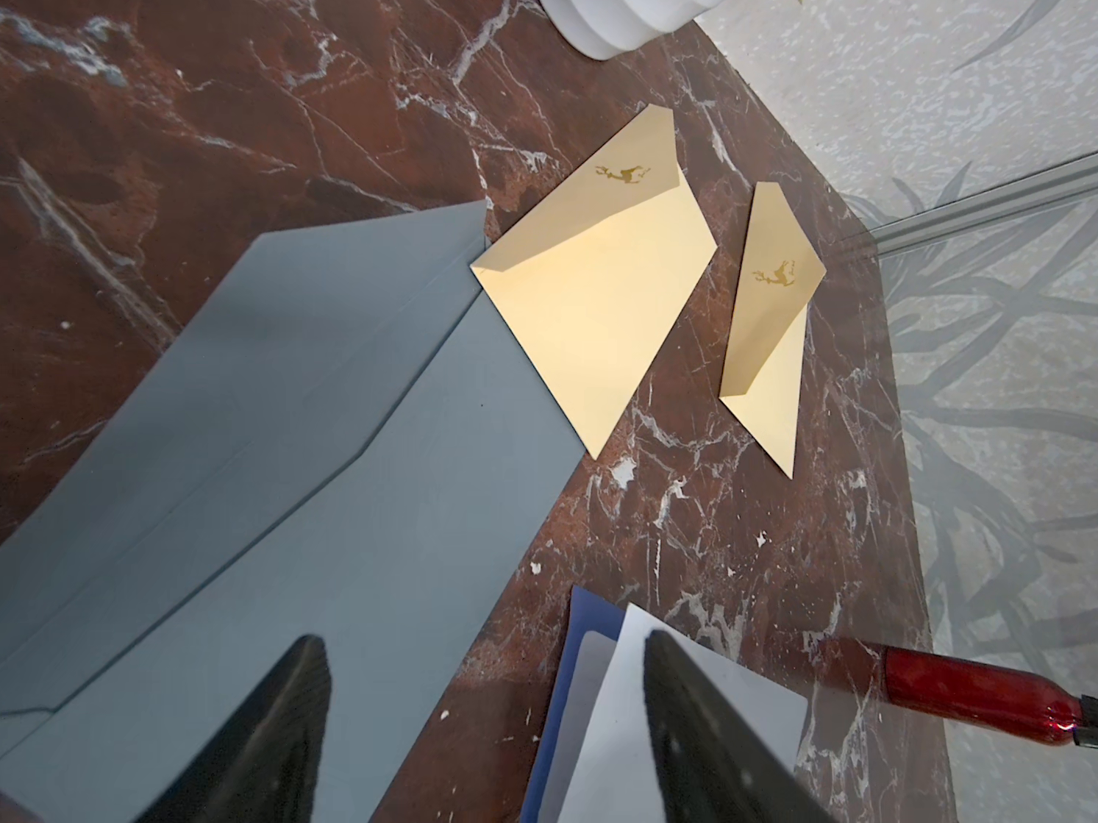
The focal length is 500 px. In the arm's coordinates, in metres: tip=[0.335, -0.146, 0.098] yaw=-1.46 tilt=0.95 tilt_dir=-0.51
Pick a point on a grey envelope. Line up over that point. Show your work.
Grey envelope: pixel (281, 476)
Spot straight below the gripper: (319, 602)
Offset right in the image ≈ -0.015 m
Offset up in the image ≈ 0.037 m
Image right, in the arm's axes = (cos(yaw), sin(yaw)) = (cos(-1.46), sin(-1.46)) = (0.111, -0.994)
Image up, in the arm's axes = (-sin(yaw), cos(yaw)) = (0.994, 0.111)
Move = offset right × image right + offset up × image up = -0.015 × (0.111, -0.994) + 0.037 × (0.994, 0.111) = (0.035, 0.019) m
Target = tip + move = (0.335, -0.146) + (0.035, 0.019) = (0.370, -0.127) m
Length of the move = √(0.035² + 0.019²) = 0.040 m
Lined up to begin with (within 0.02 m)? 0.040 ≥ 0.02, so no
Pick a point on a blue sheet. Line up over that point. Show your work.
Blue sheet: pixel (579, 627)
Spot straight below the gripper: (319, 602)
Offset right in the image ≈ 0.123 m
Offset up in the image ≈ -0.022 m
Image right, in the arm's axes = (cos(yaw), sin(yaw)) = (cos(-1.46), sin(-1.46)) = (0.111, -0.994)
Image up, in the arm's axes = (-sin(yaw), cos(yaw)) = (0.994, 0.111)
Move = offset right × image right + offset up × image up = 0.123 × (0.111, -0.994) + (-0.022) × (0.994, 0.111) = (-0.008, -0.125) m
Target = tip + move = (0.335, -0.146) + (-0.008, -0.125) = (0.327, -0.271) m
Length of the move = √((-0.008)² + (-0.125)²) = 0.125 m
Lined up to begin with (within 0.02 m)? 0.125 ≥ 0.02, so no
